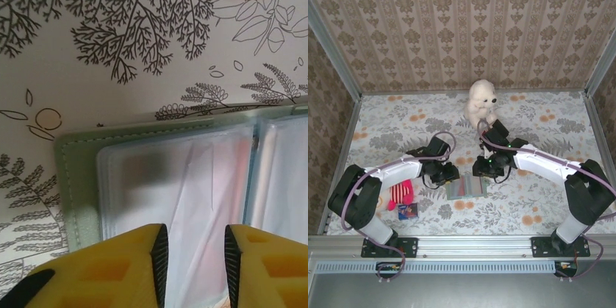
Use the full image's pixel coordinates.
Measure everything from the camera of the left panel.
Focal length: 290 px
Is the gripper currently to the right of the card holder at (76, 182), so that it must move left? yes
In the approach direction, what's the distance between the fingertips and the credit cards at (211, 176)? Measure in cm. Number only. 3
